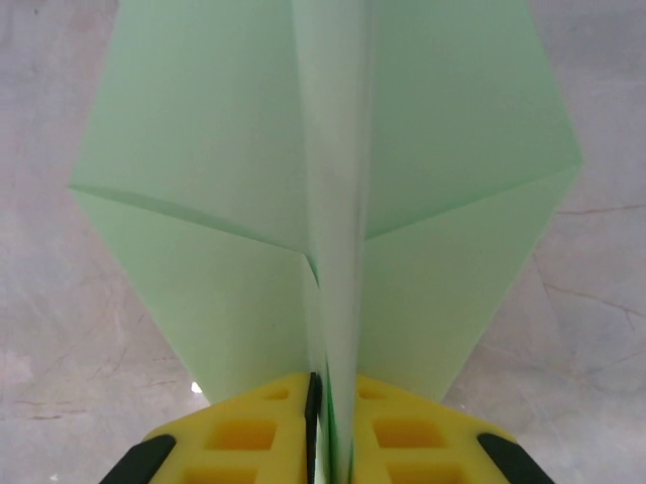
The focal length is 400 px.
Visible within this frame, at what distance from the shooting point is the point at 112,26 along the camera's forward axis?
0.268ft

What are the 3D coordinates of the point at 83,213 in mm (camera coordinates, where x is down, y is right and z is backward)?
(-7, -55, -92)

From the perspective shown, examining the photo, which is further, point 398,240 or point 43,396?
point 43,396

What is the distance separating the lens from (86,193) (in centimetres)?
8.8

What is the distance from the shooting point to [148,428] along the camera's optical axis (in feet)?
0.337

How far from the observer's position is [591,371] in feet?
0.283

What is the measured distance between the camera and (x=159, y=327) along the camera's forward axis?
0.095m

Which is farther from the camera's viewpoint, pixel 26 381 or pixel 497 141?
pixel 26 381

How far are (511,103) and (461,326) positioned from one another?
45 mm

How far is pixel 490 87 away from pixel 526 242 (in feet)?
0.102

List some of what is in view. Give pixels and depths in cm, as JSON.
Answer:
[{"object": "paper plane", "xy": [223, 162], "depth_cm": 8.1}]

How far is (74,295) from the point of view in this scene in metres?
0.097

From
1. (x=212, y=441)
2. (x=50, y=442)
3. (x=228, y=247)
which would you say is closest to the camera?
(x=212, y=441)

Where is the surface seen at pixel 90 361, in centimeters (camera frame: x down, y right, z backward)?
(3.0, -5.8, -10.0)

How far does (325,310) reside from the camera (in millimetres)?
85

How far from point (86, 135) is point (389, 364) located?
3.25 inches

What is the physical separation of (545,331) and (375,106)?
0.198 feet

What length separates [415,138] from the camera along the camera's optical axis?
0.074 metres
